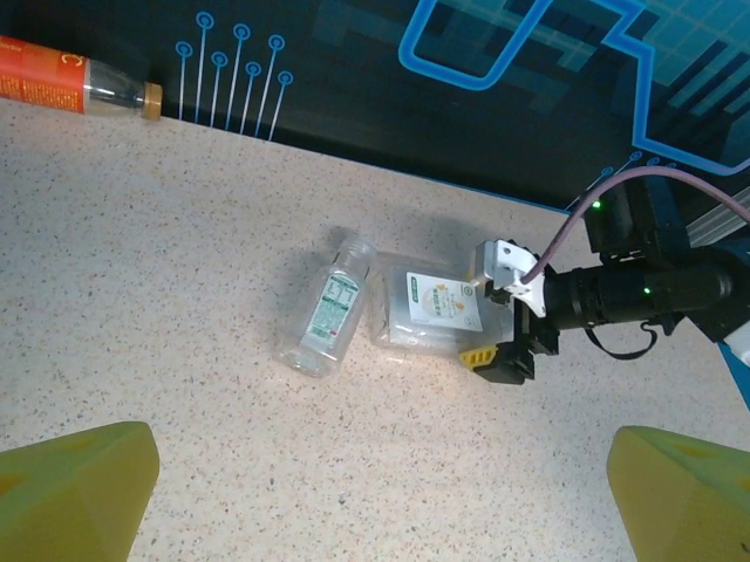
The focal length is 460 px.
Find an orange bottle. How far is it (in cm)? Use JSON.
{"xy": [45, 76], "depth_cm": 44.5}
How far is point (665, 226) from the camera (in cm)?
37.3
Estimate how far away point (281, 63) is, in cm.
51.1
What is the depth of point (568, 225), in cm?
39.9
